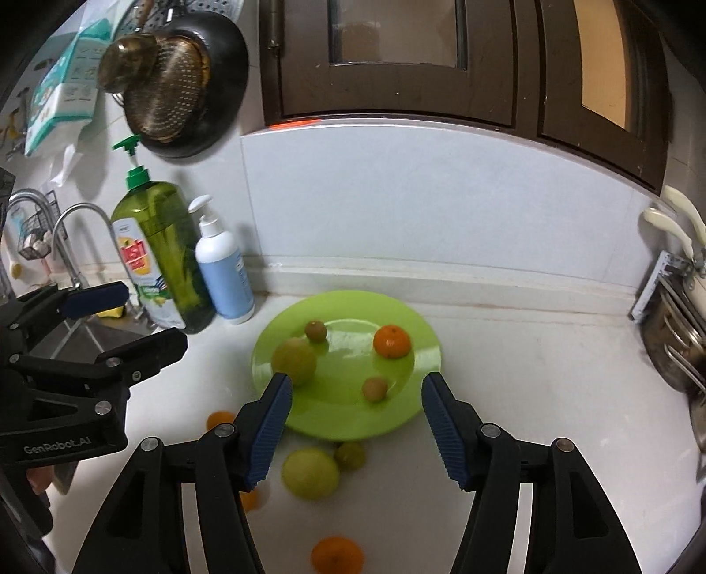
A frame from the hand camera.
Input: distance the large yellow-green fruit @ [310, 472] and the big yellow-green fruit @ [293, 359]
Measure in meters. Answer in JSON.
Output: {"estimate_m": 0.117}
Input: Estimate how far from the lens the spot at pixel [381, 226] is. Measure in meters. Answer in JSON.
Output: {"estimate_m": 0.349}
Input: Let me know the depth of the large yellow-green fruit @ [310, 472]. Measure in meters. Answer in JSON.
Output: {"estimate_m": 0.181}
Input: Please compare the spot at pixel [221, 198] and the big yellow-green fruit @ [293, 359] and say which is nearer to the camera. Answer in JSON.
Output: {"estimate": "big yellow-green fruit @ [293, 359]"}
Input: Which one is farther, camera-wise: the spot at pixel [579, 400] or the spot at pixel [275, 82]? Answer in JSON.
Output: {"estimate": "spot at pixel [275, 82]"}
